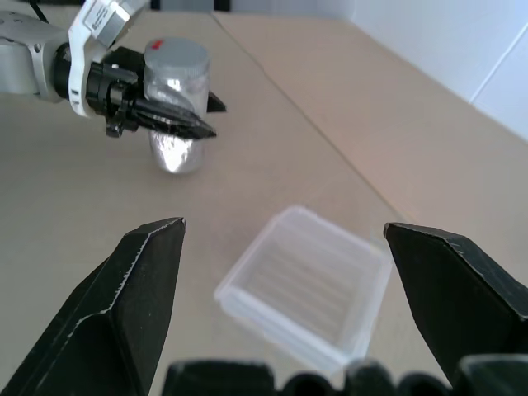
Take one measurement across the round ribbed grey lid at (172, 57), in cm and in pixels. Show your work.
Physical size ≈ 5.3 cm
Opposite edges: (144, 55), (209, 60)
Size in the image = √((209 − 144)² + (60 − 55)²) = 65 px
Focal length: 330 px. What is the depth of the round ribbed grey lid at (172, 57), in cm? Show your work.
Depth = focal length × physical size ÷ size in the image = 330 × 5.3 ÷ 65 = 26.9 cm
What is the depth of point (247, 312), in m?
0.263
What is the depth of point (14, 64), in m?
0.254
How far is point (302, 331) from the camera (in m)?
0.251
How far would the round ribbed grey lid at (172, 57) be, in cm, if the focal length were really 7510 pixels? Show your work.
Depth = focal length × physical size ÷ size in the image = 7510 × 5.3 ÷ 65 = 612.4 cm
